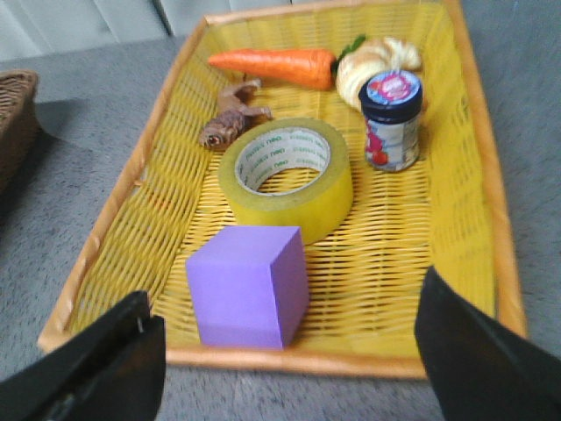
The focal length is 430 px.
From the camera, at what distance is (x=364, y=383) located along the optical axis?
0.29m

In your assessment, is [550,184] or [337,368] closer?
[337,368]

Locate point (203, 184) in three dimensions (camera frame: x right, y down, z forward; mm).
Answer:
(-74, -16, 429)

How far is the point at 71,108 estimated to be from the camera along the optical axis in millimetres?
579

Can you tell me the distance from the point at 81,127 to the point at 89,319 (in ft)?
1.07

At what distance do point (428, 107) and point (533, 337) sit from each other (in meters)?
0.22

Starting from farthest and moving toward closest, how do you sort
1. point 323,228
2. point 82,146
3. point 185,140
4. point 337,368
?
point 82,146, point 185,140, point 323,228, point 337,368

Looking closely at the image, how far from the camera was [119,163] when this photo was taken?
0.48 meters

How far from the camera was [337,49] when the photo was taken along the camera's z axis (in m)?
0.48

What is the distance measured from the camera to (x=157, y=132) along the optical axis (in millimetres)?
417

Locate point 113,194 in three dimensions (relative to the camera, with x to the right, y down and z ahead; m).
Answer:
(-0.137, -0.005, 0.362)

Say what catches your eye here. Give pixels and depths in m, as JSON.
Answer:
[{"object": "purple block", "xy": [250, 284], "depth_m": 0.255}, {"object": "tape", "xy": [287, 178], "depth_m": 0.416}, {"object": "yellow basket", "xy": [491, 202], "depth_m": 0.281}, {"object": "carrot", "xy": [273, 64], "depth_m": 0.462}, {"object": "jar", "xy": [392, 119], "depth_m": 0.338}, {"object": "bread roll", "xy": [377, 59], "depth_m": 0.413}]

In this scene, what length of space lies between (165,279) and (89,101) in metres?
0.34

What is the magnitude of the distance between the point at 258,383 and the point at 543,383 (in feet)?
0.86

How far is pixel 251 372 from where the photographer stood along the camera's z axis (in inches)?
12.20

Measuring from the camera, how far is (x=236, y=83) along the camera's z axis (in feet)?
1.66

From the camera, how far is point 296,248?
0.28 metres

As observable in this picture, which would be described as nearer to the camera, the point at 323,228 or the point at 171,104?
the point at 323,228
